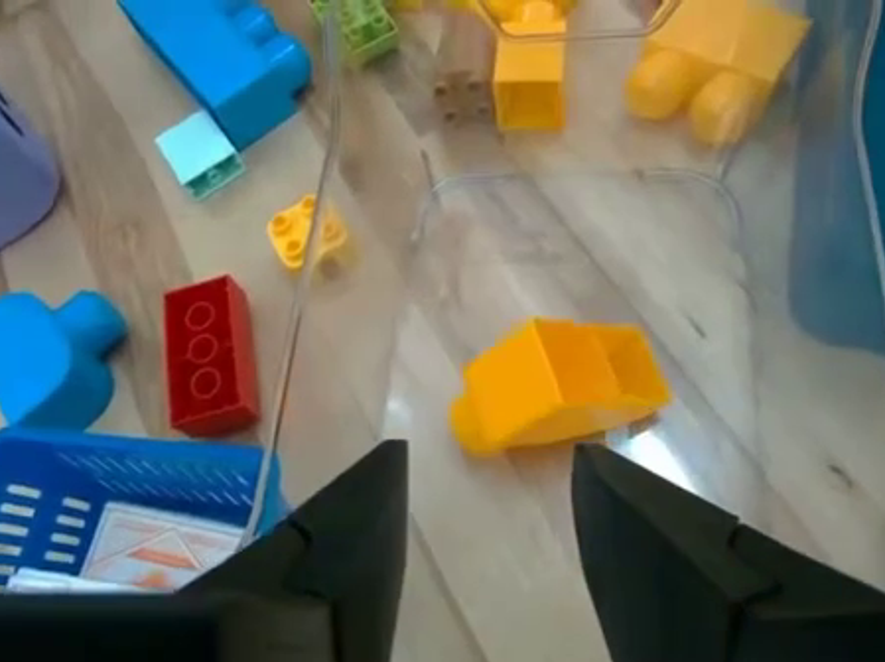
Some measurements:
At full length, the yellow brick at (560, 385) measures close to 3 inches.
